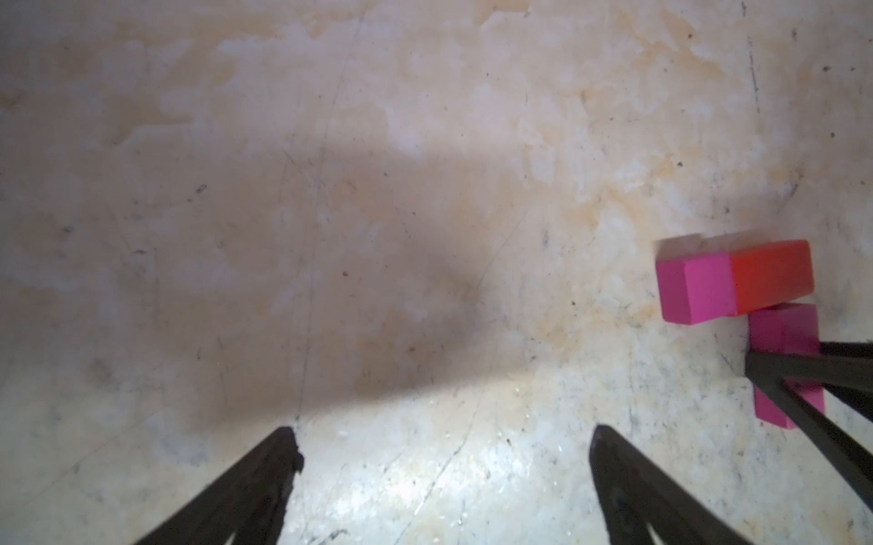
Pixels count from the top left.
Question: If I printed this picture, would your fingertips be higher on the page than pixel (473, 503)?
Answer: Yes.

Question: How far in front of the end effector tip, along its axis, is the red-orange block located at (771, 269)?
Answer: About 3.1 inches.

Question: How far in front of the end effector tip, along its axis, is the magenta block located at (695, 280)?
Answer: About 2.6 inches.

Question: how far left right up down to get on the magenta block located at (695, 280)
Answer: The move is 4.8 inches to the right and 0.7 inches up.

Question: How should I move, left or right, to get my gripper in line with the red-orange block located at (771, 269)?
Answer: Right.

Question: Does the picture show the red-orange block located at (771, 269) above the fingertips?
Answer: Yes.

